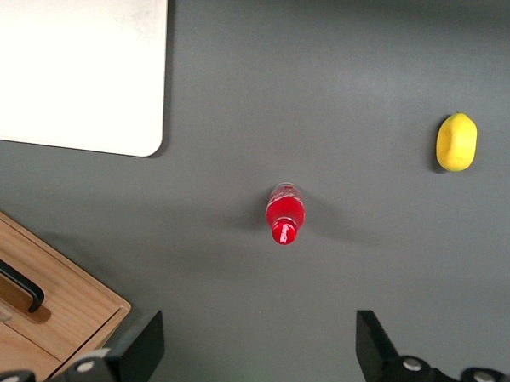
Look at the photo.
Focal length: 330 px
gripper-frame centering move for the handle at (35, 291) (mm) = left: 327; down: 105
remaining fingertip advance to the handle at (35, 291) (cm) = 28.4
